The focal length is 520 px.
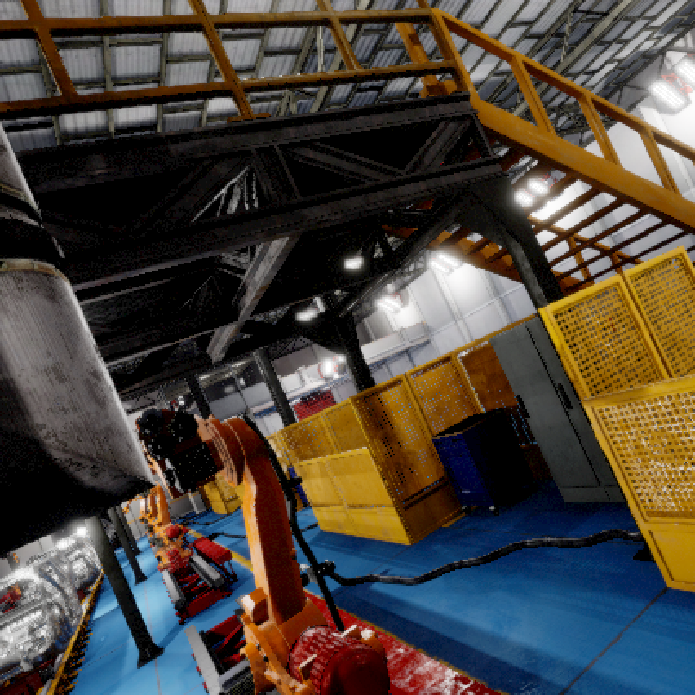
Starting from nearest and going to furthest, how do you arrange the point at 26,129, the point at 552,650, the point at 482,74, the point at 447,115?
the point at 552,650 < the point at 447,115 < the point at 26,129 < the point at 482,74

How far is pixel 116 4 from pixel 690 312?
29.8 ft

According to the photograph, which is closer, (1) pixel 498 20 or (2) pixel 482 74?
(1) pixel 498 20

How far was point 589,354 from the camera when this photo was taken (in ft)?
12.9

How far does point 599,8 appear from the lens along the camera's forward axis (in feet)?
46.5

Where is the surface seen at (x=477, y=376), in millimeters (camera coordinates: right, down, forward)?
(2037, 450, 7961)

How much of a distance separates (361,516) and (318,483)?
1585 mm

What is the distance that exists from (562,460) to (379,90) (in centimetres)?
1110

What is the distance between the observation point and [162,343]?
16.3ft

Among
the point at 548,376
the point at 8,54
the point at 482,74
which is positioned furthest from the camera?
the point at 482,74

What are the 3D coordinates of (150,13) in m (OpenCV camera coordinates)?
(-3.11, -5.35, 8.81)

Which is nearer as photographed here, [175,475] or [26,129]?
[175,475]

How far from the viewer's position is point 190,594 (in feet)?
32.9

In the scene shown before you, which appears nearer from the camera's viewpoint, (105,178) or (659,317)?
(105,178)

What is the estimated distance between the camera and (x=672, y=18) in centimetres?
1659

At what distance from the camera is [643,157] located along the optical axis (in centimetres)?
2025

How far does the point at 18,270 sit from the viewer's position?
1382 mm

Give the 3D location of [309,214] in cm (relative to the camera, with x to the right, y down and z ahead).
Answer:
(-25, -90, 362)

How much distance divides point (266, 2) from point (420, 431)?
26.0 feet

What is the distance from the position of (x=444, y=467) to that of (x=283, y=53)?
8757mm

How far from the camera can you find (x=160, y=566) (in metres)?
12.4

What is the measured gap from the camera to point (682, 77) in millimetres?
17469

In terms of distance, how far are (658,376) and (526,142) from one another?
8.08 ft
